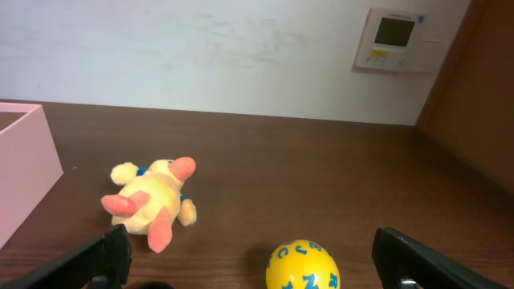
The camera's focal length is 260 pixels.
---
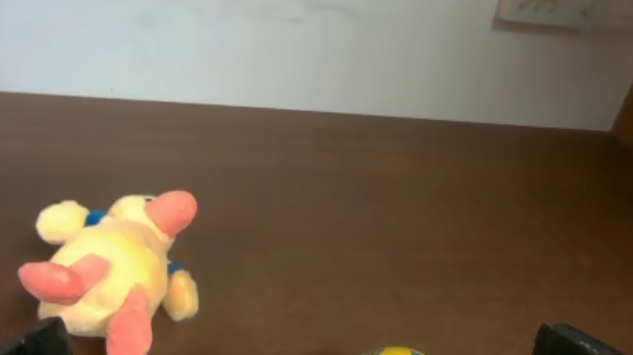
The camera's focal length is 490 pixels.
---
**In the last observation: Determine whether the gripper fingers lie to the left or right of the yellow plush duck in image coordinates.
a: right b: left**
a

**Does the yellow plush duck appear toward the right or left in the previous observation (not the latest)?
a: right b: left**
b

